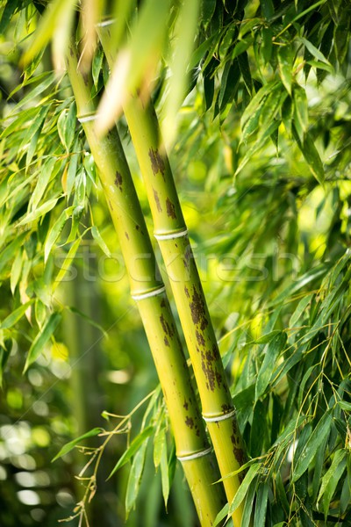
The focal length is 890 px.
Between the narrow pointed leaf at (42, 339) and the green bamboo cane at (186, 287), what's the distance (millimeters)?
300 mm
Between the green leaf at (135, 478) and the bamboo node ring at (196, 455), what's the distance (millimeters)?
139 mm
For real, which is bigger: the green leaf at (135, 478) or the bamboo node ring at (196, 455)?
The green leaf
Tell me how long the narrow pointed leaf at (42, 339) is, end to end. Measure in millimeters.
98 mm
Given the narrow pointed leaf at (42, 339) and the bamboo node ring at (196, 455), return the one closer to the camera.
The bamboo node ring
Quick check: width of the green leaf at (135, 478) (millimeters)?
16 mm
